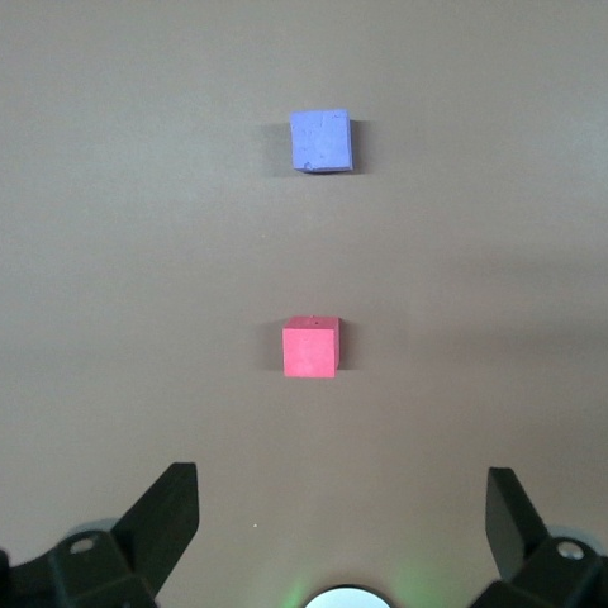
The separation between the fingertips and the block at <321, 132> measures 43.7 cm.
